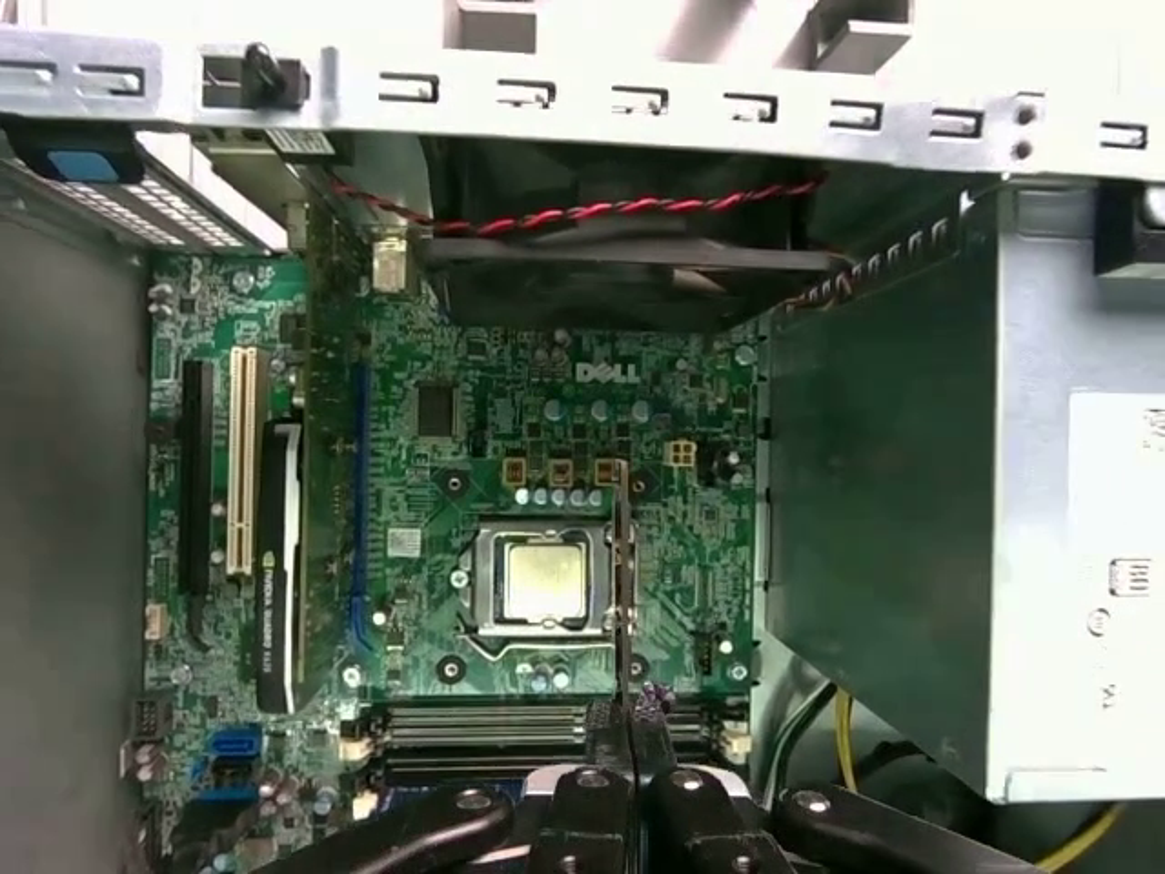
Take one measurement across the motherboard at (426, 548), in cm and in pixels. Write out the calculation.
Actual size ~ 24.4 cm
Edge pixels: (149, 533), (753, 566)
Size in pixels = sqrt((753 - 149)**2 + (566 - 533)**2) = 605 px
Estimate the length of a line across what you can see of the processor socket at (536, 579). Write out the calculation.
Actual size ~ 4.7 cm
Edge pixels: (536, 519), (536, 636)
Size in pixels = 636 - 519 = 117 px
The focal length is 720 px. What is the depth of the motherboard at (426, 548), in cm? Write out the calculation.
Distance = focal length * actual size / size in pixels = 720 * 24.4 / 605 = 29.0 cm
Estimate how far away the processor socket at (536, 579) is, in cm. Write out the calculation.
Distance = focal length * actual size / size in pixels = 720 * 4.7 / 117 = 28.9 cm
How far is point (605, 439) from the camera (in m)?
0.299
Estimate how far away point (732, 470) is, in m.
0.302
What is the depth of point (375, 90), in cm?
13.5
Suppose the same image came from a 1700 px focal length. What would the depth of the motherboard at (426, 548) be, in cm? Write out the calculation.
Distance = focal length * actual size / size in pixels = 1700 * 24.4 / 605 = 68.6 cm
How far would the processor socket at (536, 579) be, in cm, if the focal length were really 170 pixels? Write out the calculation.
Distance = focal length * actual size / size in pixels = 170 * 4.7 / 117 = 6.8 cm
